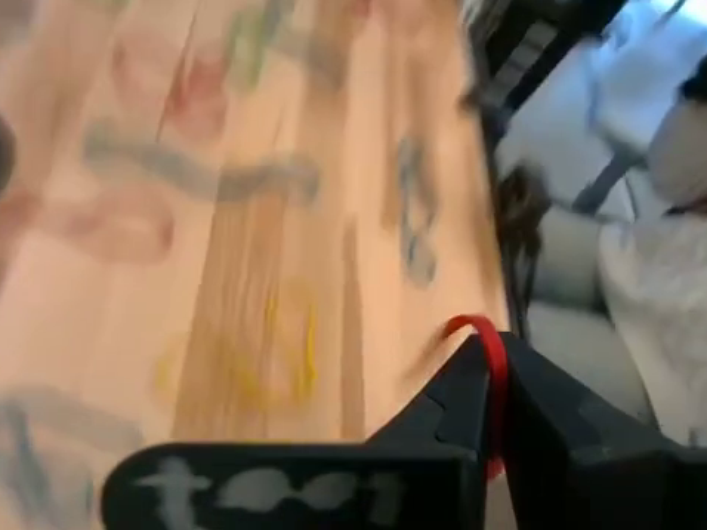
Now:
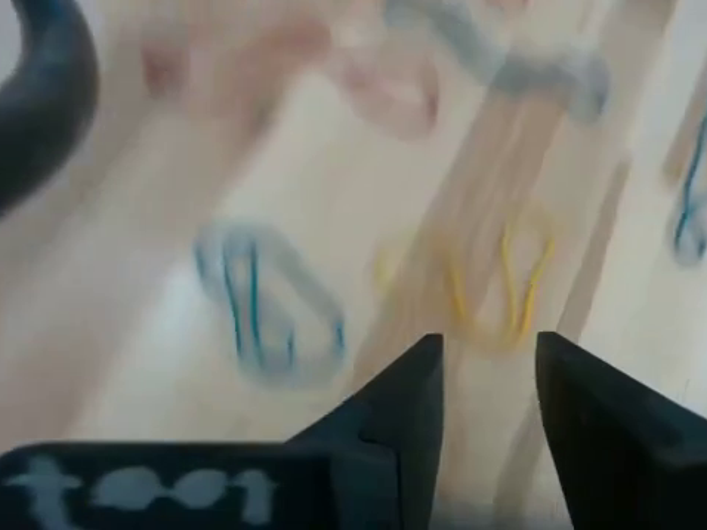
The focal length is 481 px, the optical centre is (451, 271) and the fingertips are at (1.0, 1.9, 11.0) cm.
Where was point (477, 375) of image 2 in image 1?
[285, 435]
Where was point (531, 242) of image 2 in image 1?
[296, 309]
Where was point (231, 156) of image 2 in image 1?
out of view
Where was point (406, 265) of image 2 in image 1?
[185, 370]
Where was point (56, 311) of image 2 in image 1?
out of view
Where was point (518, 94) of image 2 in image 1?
[243, 199]
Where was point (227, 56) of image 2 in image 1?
out of view
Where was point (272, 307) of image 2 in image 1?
[56, 461]
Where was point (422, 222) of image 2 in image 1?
[191, 329]
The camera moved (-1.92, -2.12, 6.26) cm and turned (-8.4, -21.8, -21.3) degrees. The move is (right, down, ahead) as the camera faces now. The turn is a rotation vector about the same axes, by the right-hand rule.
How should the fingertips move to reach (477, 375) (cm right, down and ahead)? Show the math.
Same point in image 1: (285, 435)
Lens distortion: small
Corrected for the turn = (285, 435) rotated by (8.4, 21.8, 21.3) degrees = (442, 320)
Disparity in y = 320 - 375 = -55 px
Pixels from centre = 320 - 271 = 49 px
Depth = (focal length * move down - pixels from centre * move ahead) / disparity = (481 * (-2.12) - 49 * 6.26) / (-55) = (-1019.72 - 306.74) / (-55) = -1326.46 / (-55) = 24.1 cm
Right of the camera = (x - centre x) * depth / focal length = (477 - 451) * 24.1 / 481 = 1.3 cm
Down from the camera = (y - centre y) * depth / focal length = (375 - 271) * 24.1 / 481 = 5.2 cm
From the fingertips = (right, down, depth) - fingertips = (1.3, 5.2, 24.1) - (1.0, 1.9, 11.0) = (0.3, 3.3, 13.1) cm
Between the fingers? no
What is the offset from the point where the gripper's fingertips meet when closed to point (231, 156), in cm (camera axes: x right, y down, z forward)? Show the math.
Same point in image 1: out of view, so can't triangulate
Depth ~ 22.6 cm
Right of the camera = (x - centre x) * depth / focal length = (231 - 451) * 22.6 / 481 = -10.3 cm
Down from the camera = (y - centre y) * depth / focal length = (156 - 271) * 22.6 / 481 = -5.4 cm
From the fingertips = (right, down, depth) - fingertips = (-10.3, -5.4, 22.6) - (1.0, 1.9, 11.0) = (-11.3, -7.3, 11.6) cm
Between the fingers? no
